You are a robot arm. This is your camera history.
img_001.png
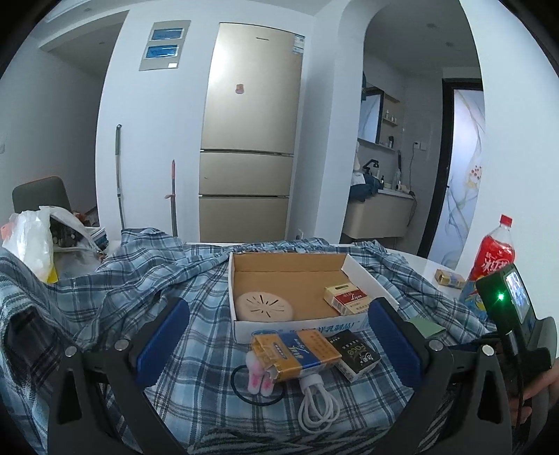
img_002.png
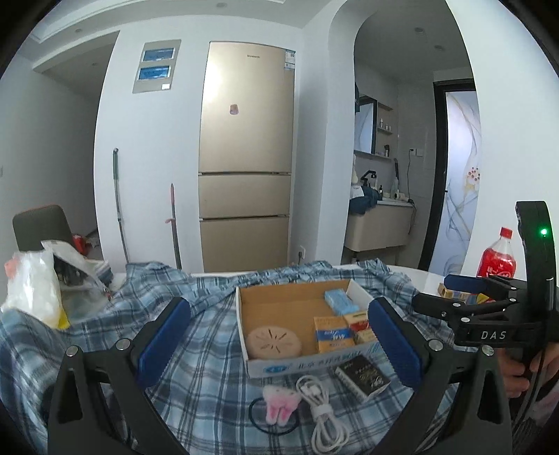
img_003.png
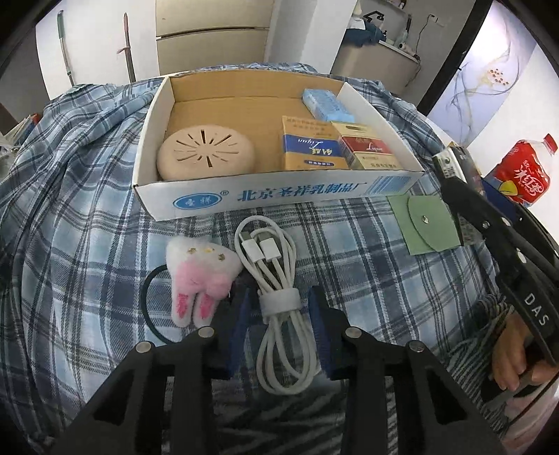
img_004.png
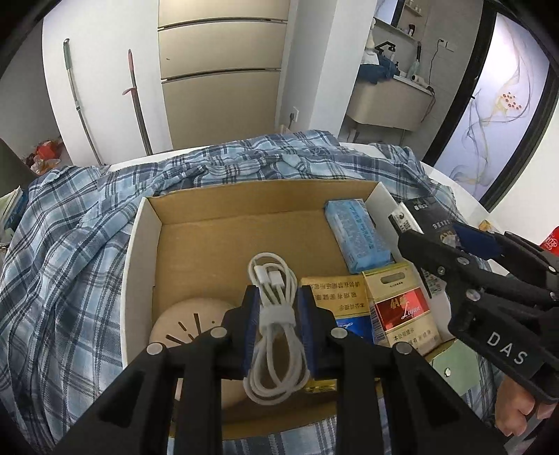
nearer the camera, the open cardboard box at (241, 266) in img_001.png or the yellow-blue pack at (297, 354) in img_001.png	yellow-blue pack
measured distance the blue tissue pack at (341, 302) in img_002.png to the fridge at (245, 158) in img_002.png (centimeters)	94.0
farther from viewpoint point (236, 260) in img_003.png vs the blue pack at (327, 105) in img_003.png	blue pack at (327, 105) in img_003.png
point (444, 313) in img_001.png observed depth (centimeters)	27.1
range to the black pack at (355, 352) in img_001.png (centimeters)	21.3
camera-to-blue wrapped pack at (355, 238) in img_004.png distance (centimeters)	18.2
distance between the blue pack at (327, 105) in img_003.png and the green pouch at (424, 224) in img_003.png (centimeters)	16.9
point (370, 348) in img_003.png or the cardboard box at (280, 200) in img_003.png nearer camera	point (370, 348) in img_003.png
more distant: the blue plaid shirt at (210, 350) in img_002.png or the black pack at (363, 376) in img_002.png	blue plaid shirt
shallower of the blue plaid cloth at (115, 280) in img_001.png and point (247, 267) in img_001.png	blue plaid cloth at (115, 280) in img_001.png
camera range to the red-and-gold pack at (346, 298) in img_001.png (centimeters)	31.4
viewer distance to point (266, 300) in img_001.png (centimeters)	30.1
